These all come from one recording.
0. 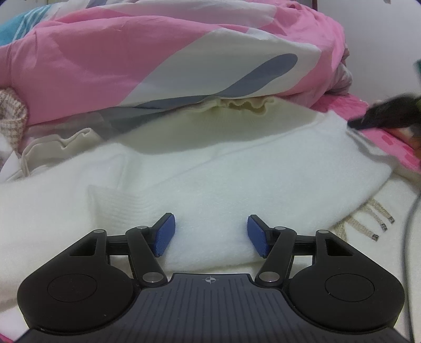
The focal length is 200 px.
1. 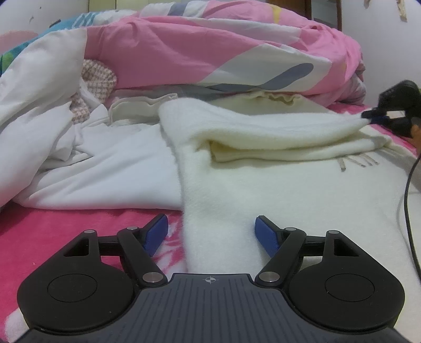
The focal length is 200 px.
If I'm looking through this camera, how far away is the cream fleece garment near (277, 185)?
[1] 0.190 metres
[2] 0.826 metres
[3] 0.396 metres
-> [1] 0.190 metres
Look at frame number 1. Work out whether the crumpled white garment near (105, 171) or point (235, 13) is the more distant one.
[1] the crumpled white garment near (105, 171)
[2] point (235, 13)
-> [2] point (235, 13)
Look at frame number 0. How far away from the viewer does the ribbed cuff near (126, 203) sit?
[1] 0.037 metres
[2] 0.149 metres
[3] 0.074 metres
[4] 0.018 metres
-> [2] 0.149 metres
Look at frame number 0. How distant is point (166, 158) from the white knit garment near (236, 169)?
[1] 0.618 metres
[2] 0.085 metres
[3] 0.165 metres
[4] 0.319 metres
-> [2] 0.085 metres
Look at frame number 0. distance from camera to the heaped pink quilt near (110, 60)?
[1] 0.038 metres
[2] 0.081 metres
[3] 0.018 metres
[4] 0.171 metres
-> [4] 0.171 metres
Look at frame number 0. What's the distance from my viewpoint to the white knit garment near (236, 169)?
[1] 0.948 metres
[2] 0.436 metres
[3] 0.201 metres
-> [3] 0.201 metres
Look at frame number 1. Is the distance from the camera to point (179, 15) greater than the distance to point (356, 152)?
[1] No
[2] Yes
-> [2] Yes
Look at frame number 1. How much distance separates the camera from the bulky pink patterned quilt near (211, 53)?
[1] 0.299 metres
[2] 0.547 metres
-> [1] 0.299 metres
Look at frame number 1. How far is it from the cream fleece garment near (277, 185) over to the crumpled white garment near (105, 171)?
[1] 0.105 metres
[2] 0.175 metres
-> [2] 0.175 metres
